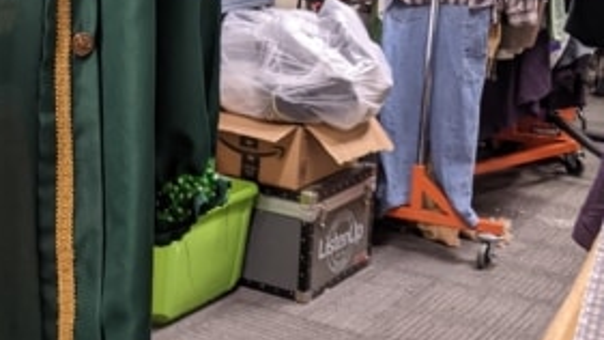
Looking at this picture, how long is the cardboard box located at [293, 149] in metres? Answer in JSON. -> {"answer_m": 0.50}
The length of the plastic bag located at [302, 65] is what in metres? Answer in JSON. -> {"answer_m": 0.48}
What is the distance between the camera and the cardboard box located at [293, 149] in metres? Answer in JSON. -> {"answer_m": 4.67}
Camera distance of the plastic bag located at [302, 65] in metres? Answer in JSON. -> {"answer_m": 4.65}
